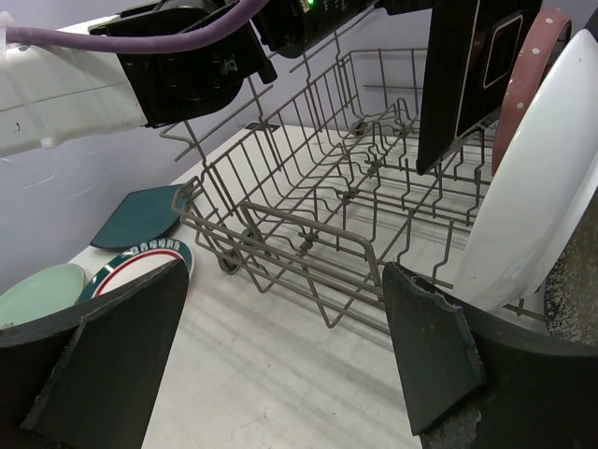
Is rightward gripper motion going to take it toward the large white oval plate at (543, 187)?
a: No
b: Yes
b: Yes
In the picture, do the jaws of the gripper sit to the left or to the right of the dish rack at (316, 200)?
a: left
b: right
a: left
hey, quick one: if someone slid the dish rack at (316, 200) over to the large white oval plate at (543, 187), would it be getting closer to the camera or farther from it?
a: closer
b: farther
a: closer
